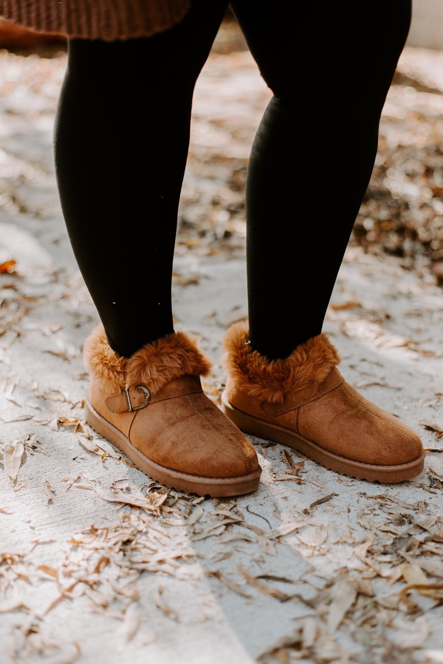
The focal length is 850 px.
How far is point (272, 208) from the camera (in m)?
0.890
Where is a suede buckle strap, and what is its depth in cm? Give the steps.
Position in the image: (142, 393)
Endpoints: (106, 406), (200, 382)
Size in the image = √((200 − 106)² + (406 − 382)²) = 97 px
Real size ≈ 10.6 cm
Distance = focal length × real size ÷ size in the image = 850 × 10.6 ÷ 97 = 92.9 cm
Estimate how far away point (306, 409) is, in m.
0.961
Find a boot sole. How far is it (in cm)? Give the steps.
Position in the image: (319, 451)
Endpoints: (223, 411), (412, 477)
Size in the image = √((412 − 223)² + (477 − 411)²) = 200 px
Real size ≈ 22.5 cm
Distance = focal length × real size ÷ size in the image = 850 × 22.5 ÷ 200 = 95.6 cm
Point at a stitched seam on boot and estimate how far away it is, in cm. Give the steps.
Position in the image: (220, 432)
Endpoints: (187, 395), (250, 471)
Size in the image = √((250 − 187)² + (471 − 395)²) = 99 px
Real size ≈ 10.6 cm
Distance = focal length × real size ÷ size in the image = 850 × 10.6 ÷ 99 = 91.0 cm
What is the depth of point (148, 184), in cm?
84.0
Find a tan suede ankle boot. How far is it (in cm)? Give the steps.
Position in the image: (315, 410)
Endpoints: (224, 356), (421, 470)
Size in the image = √((421 − 224)² + (470 − 356)²) = 228 px
Real size ≈ 25.5 cm
Distance = focal length × real size ÷ size in the image = 850 × 25.5 ÷ 228 = 95.1 cm
